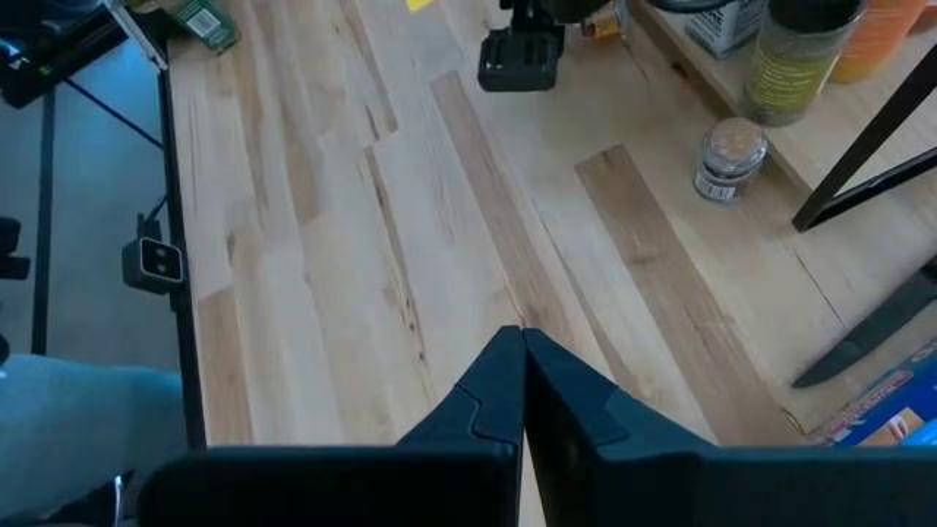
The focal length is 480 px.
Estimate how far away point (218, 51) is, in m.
0.603
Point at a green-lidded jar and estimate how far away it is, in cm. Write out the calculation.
Pixel: (808, 27)
Opposite edges: (756, 44), (831, 68)
Size in the image = √((831 - 756)² + (68 - 44)²) = 79 px
True size ≈ 4.1 cm
Distance = focal length × true size / size in the image = 480 × 4.1 / 79 = 24.9 cm
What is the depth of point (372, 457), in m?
0.034
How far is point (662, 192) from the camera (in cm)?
36.9
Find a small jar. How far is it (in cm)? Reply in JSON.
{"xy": [734, 155], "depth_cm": 30.4}
